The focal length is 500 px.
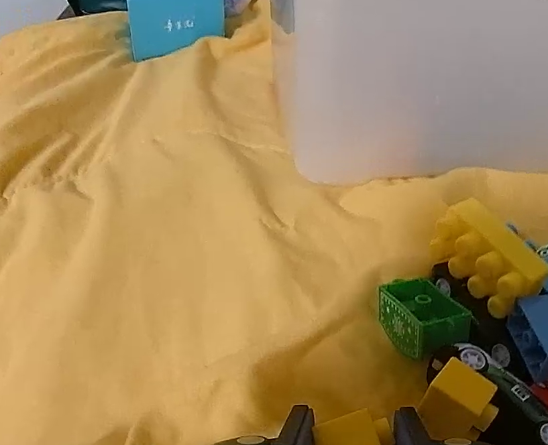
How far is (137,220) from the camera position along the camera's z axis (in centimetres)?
24.4

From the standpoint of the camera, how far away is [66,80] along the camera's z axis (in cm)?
35.5

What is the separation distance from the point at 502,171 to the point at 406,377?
0.513 feet

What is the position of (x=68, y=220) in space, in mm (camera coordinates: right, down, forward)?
(-107, -4, 246)

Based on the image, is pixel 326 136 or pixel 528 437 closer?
pixel 528 437

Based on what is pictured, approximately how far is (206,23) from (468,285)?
323mm

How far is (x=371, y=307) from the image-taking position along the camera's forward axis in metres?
0.199

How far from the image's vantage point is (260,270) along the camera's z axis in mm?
215

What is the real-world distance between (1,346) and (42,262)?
0.157 feet

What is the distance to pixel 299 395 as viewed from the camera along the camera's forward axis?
0.562 ft

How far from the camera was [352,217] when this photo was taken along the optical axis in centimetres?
24.6

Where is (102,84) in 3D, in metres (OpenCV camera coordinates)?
(-0.134, -0.109, 0.362)

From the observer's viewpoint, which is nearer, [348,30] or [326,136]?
[348,30]

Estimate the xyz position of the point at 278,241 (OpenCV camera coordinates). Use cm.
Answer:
(0.2, 0.9, 22.7)

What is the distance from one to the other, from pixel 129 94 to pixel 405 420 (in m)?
0.313

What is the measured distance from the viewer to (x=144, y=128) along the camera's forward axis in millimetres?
311

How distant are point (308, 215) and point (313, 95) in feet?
0.193

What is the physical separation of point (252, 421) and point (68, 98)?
0.274 meters

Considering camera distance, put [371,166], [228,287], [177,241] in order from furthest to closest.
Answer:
[371,166], [177,241], [228,287]

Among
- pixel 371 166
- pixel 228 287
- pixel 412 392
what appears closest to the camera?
pixel 412 392

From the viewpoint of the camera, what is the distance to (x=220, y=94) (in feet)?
1.124

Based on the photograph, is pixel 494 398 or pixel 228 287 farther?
pixel 228 287

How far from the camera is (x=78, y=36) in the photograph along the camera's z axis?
39.9cm
